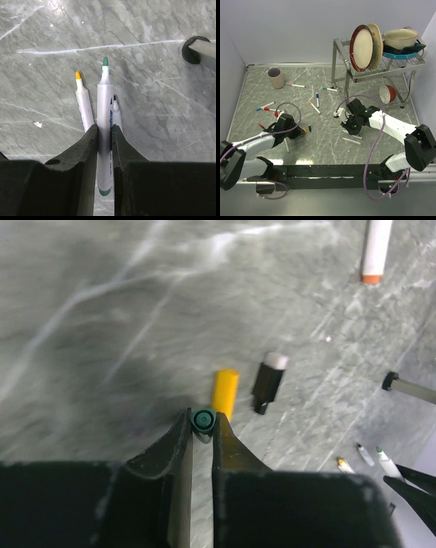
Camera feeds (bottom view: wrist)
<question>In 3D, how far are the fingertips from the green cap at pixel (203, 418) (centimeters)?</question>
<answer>About 1.7 centimeters</answer>
